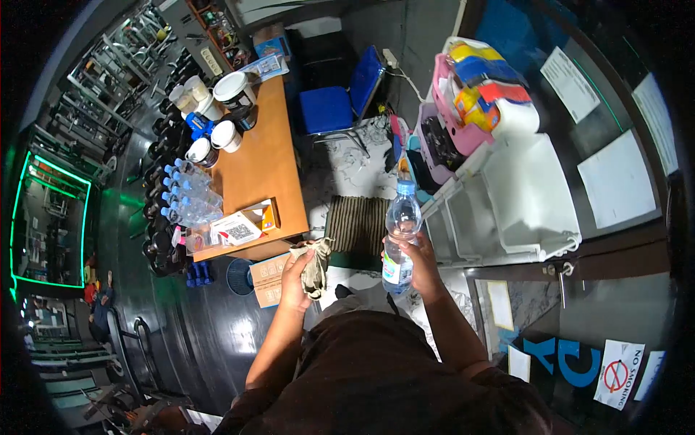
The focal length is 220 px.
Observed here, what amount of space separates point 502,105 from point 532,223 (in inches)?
15.39

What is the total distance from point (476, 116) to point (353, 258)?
1.189 meters

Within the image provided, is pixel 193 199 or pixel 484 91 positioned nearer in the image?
pixel 484 91

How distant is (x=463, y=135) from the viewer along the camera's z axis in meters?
0.572

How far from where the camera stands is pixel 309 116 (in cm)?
131.6

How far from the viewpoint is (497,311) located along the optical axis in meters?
1.033

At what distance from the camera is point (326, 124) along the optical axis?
1306 millimetres

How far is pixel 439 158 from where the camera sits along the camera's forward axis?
0.866 metres

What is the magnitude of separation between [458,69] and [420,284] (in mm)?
575

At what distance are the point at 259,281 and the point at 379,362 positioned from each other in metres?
1.070

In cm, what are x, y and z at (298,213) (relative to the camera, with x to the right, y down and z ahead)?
(-19.0, -6.0, 88.2)

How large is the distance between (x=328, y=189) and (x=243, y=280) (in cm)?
92.6

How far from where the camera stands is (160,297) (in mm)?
1606

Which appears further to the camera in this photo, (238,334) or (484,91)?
(238,334)

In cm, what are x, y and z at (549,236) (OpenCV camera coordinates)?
(73.9, 2.9, 54.7)

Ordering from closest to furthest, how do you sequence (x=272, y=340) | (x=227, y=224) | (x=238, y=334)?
(x=272, y=340)
(x=227, y=224)
(x=238, y=334)

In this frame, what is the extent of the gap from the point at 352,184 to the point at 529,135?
1285 mm

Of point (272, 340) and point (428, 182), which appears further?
point (428, 182)

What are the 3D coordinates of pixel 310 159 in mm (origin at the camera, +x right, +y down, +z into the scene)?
(-288, -562, 1751)

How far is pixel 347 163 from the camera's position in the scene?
1.683 metres

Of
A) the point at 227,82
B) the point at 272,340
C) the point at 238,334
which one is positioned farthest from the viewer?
the point at 238,334

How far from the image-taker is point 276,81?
41.89 inches

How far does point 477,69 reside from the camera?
400mm
